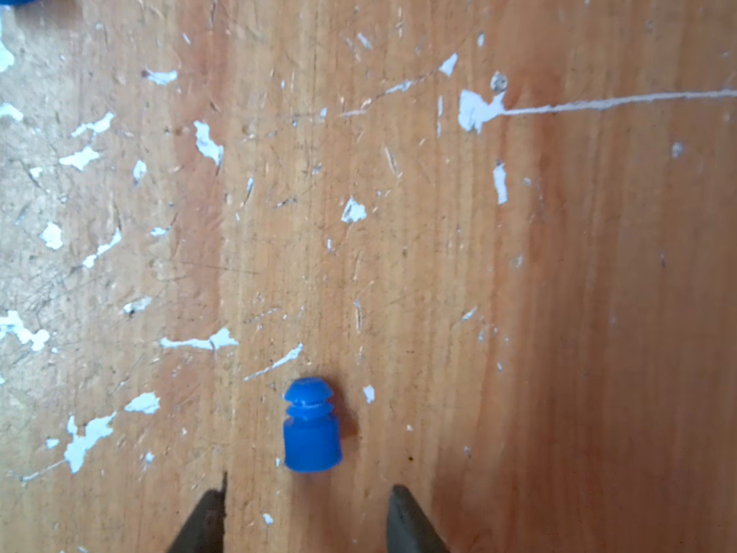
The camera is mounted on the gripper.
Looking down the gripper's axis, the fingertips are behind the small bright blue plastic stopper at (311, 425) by 2.3 centimetres.
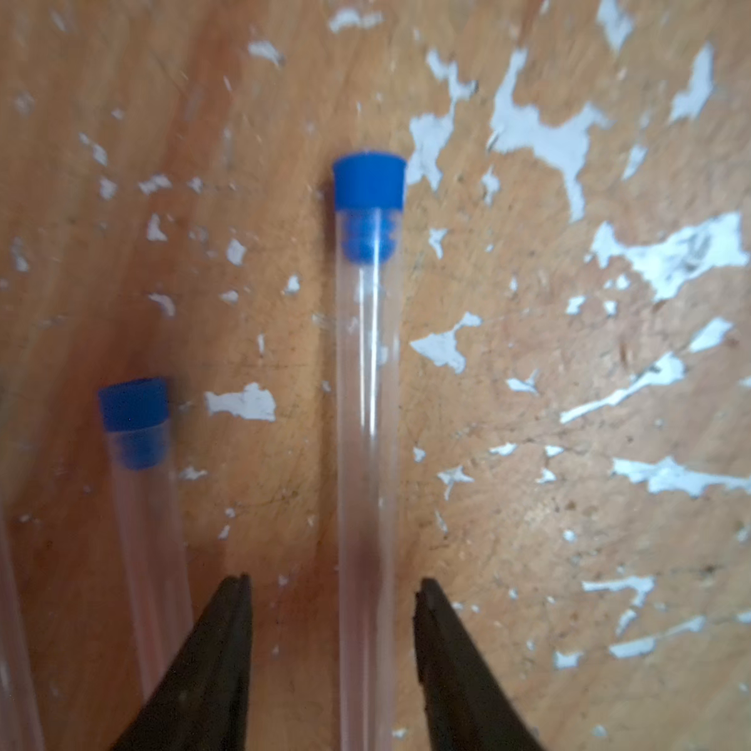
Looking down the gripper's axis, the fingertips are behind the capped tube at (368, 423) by 2.8 centimetres.
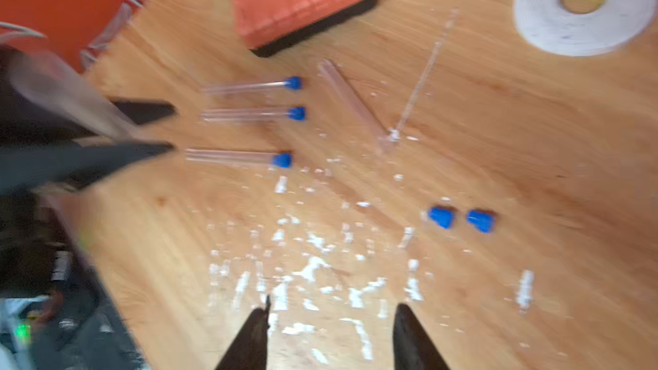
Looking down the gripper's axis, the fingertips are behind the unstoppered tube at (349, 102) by 30.8 centimetres.
